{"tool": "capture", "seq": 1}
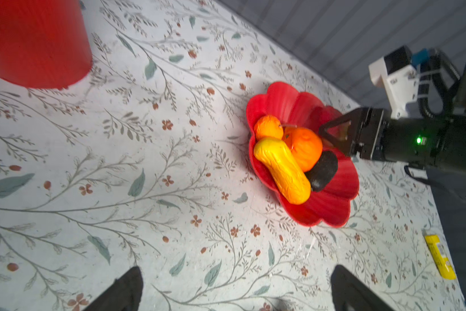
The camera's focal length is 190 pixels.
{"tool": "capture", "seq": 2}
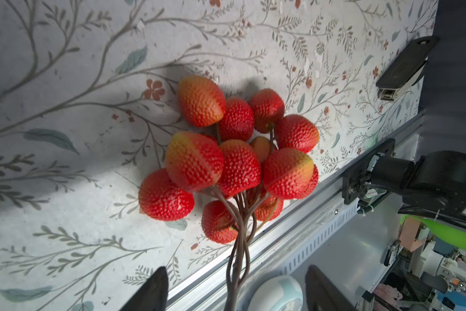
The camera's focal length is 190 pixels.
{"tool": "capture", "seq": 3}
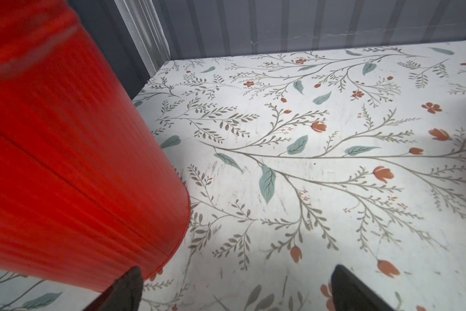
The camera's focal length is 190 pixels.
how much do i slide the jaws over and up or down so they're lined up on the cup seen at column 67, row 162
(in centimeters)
6.4 centimetres left, 5.7 centimetres up
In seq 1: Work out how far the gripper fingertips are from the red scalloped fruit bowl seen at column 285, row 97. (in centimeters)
33.6 centimetres
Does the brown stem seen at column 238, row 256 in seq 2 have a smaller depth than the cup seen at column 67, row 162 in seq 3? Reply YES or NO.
NO
